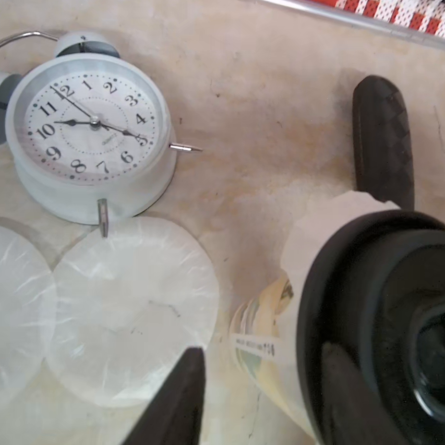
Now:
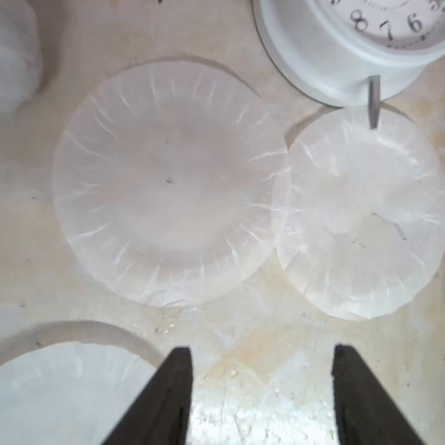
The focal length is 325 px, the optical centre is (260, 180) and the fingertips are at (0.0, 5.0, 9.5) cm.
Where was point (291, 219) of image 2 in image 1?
[61, 328]
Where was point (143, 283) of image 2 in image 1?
out of view
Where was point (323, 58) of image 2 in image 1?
[61, 196]
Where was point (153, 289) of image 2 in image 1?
out of view
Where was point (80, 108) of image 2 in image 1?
out of view
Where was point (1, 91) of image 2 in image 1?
out of view
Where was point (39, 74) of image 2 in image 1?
out of view
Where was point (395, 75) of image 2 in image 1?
[123, 194]
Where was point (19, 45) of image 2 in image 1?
out of view
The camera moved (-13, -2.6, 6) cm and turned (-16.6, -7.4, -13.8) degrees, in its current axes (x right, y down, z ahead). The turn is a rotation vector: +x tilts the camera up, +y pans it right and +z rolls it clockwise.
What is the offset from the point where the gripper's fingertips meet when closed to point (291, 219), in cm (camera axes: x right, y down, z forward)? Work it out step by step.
In image 1: (61, 328)
Lens distortion: small
Corrected for the turn = (61, 328) rotated by (16.6, 7.4, 13.8) degrees = (110, 181)
Parallax in x = 110 - 291 = -181 px
Pixels from centre = 110 - 260 = -150 px
Depth = (focal length * move right - pixels from centre * move ahead) / parallax = (325 * (-13) - (-150) * 6) / (-181) = (-4225 - (-900)) / (-181) = -3325 / (-181) = 18.4 cm
Right of the camera ≈ 1.7 cm
Down from the camera ≈ 2.0 cm
Offset = (right, down, depth) - fingertips = (1.7, 2.0, 18.4) - (0.0, 5.0, 9.5) = (1.7, -3.0, 8.9) cm
Between the fingers? no
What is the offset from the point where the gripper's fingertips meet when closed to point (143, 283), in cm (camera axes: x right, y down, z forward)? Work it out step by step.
In image 1: out of view, so can't triangulate
Estimated depth ≈ 16.4 cm
Right of the camera ≈ -5.9 cm
Down from the camera ≈ 4.9 cm
Offset = (right, down, depth) - fingertips = (-5.9, 4.9, 16.4) - (0.0, 5.0, 9.5) = (-5.9, -0.1, 6.9) cm
Between the fingers? no
